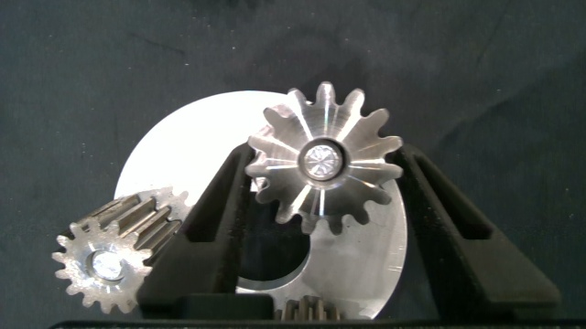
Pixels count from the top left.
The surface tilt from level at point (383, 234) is 1°.
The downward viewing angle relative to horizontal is 77°.
